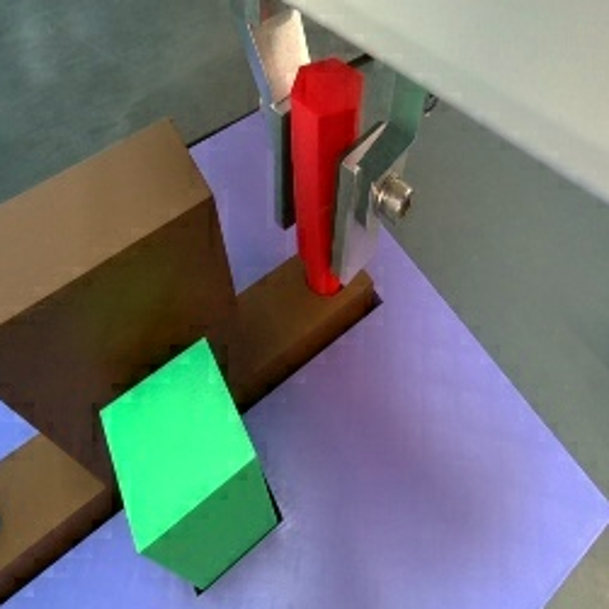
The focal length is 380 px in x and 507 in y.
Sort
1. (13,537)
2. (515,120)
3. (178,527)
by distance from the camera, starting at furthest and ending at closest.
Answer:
1. (13,537)
2. (178,527)
3. (515,120)

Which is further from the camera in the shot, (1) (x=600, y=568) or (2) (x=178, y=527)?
(1) (x=600, y=568)

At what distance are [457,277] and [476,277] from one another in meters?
0.012

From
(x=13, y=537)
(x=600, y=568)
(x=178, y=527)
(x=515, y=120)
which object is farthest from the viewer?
(x=600, y=568)

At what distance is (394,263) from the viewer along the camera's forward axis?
18.3 cm

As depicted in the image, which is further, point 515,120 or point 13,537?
point 13,537

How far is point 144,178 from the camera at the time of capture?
0.308 ft

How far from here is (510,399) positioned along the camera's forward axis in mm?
150

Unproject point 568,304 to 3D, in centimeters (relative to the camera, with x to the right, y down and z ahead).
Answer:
(16.2, 0.0, 23.3)

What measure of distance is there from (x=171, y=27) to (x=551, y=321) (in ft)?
1.017

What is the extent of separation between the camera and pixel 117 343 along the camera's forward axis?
9.6 cm

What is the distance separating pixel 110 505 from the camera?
13.5 cm

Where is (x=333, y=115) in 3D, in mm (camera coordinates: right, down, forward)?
(8, -41, 109)

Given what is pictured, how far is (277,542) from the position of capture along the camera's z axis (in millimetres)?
130

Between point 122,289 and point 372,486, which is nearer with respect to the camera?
point 122,289

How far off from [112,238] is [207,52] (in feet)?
0.860

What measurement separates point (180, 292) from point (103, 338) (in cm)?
2.1

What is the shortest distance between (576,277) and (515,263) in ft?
0.119

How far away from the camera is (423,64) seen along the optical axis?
0.071 meters

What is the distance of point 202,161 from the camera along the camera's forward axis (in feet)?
0.725

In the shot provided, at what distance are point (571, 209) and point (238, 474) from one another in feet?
0.926

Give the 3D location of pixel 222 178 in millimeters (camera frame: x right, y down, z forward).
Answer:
(-47, -53, 214)

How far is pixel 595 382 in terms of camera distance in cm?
21.0
